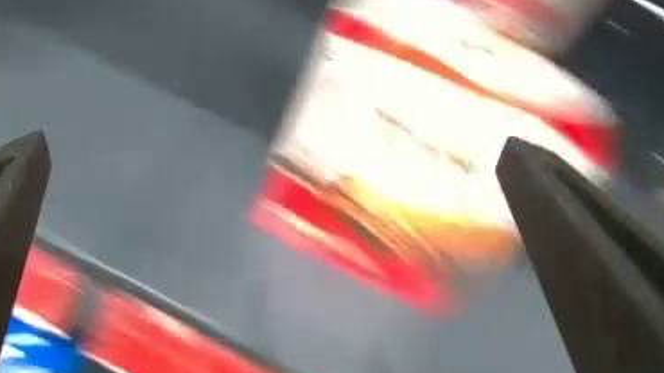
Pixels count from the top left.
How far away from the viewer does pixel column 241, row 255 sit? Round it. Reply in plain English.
From the lens, pixel column 241, row 255 is about 12 inches away.
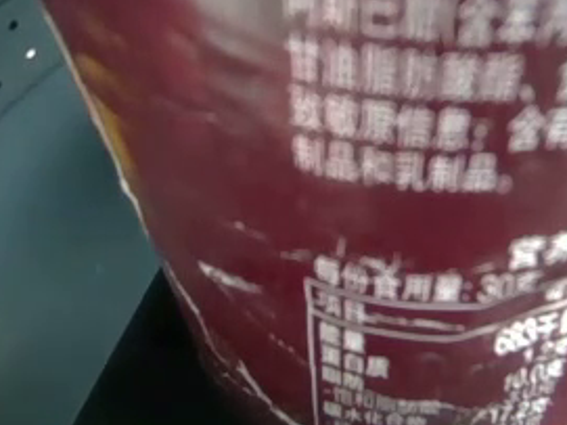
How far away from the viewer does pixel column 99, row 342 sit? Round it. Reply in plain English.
From the lens, pixel column 99, row 342 is about 13 inches away.
